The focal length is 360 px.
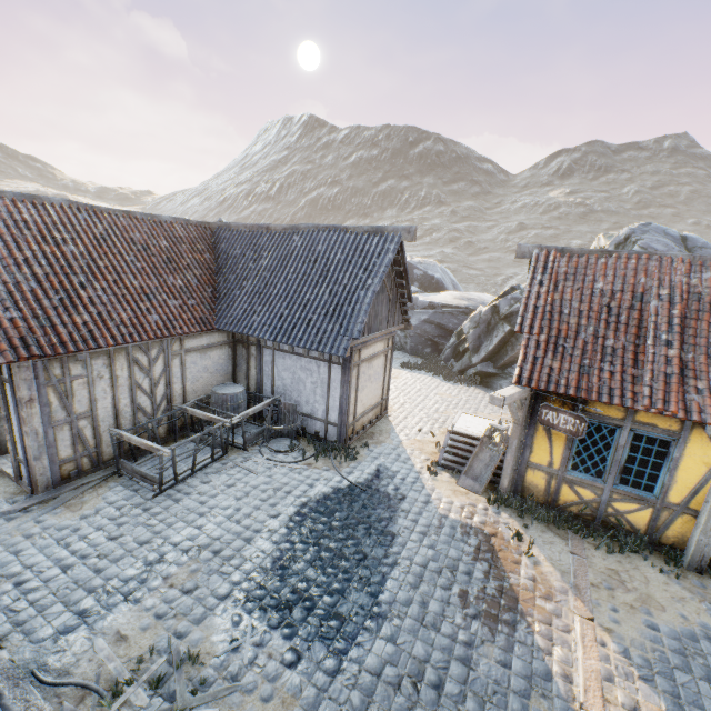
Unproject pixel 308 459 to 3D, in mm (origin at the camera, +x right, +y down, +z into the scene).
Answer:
(-1248, 2746, 9398)

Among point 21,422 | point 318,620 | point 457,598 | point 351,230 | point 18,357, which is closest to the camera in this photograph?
point 318,620

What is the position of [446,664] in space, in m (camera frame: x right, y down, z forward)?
(1.23, 4.19, 4.82)

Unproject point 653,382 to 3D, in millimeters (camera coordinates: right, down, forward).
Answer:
(5536, 505, 6598)

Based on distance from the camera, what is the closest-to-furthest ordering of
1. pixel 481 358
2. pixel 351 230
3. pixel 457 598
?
pixel 457 598, pixel 351 230, pixel 481 358

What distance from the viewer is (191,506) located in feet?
24.2

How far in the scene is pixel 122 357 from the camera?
26.9 feet

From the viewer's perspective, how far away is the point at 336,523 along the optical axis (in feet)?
23.6

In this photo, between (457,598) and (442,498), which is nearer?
(457,598)

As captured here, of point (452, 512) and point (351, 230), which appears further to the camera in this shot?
point (351, 230)

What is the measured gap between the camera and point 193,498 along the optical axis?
761 cm

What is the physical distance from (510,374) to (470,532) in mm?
10144

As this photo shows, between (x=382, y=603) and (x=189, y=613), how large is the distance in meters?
2.89

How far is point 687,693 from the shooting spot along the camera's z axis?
4.70 meters

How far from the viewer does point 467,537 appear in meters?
7.13

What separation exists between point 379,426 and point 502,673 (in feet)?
23.7

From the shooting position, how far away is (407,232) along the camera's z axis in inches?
375

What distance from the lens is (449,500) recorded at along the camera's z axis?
26.9 ft

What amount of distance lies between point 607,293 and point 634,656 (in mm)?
6453

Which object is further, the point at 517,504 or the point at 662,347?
the point at 517,504

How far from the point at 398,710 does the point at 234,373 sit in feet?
30.0

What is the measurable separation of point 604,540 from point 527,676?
387 cm

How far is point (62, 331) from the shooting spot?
23.7 ft
